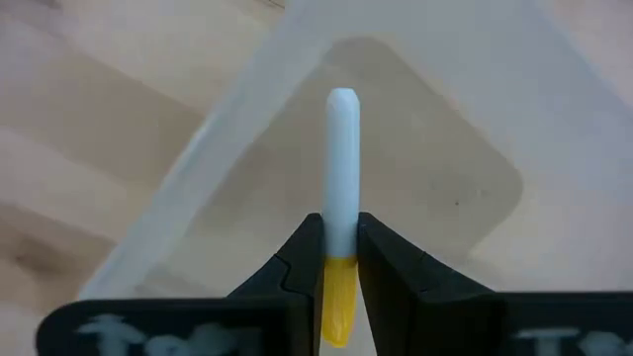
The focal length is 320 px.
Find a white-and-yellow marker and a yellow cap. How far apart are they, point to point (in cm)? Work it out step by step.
White-and-yellow marker: pixel (341, 192), depth ≈ 9.8 cm
Yellow cap: pixel (339, 276), depth ≈ 10.0 cm
Gap across the image ≈ 2.6 cm
Depth gap = 10.0 − 9.8 = 0.2 cm
Distance = √(gap across the image² + depth gap²) = √(2.6² + 0.2²) = 2.6 cm
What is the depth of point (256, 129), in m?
0.135
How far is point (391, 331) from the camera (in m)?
0.074
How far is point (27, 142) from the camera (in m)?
0.136
